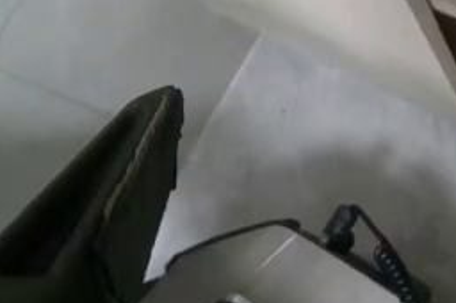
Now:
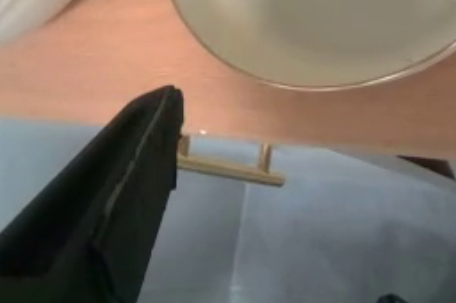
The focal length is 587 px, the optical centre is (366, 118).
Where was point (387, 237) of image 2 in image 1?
[376, 161]
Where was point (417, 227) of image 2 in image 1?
[414, 161]
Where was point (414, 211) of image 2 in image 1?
[417, 143]
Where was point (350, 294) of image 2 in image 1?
[313, 205]
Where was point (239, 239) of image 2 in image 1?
[220, 106]
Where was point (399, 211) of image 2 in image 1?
[401, 137]
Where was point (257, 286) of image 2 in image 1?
[220, 161]
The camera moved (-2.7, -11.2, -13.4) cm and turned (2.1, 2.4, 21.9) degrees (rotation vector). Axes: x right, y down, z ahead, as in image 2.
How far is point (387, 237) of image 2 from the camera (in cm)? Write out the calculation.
Same point in image 1: (376, 161)
Lens distortion: small
With the camera's turn undone = (376, 161) rotated by (-2.1, -2.4, -21.9) degrees = (371, 180)
Disparity in y = 180 - 237 = -57 px
Pixels from centre = 180 - 118 = 62 px
Depth = (focal length * move down - pixels from centre * move ahead) / disparity = (587 * (-11.2) - 62 * (-13.4)) / (-57) = (-6574.4 - (-830.8)) / (-57) = -5743.6 / (-57) = 100.8 cm
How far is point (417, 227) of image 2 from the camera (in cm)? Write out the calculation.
Same point in image 1: (414, 161)
Lens distortion: small
With the camera's turn undone = (414, 161) rotated by (-2.1, -2.4, -21.9) degrees = (407, 166)
Disparity in y = 166 - 227 = -61 px
Pixels from centre = 166 - 118 = 48 px
Depth = (focal length * move down - pixels from centre * move ahead) / disparity = (587 * (-11.2) - 48 * (-13.4)) / (-61) = (-6574.4 - (-643.2)) / (-61) = -5931.2 / (-61) = 97.2 cm
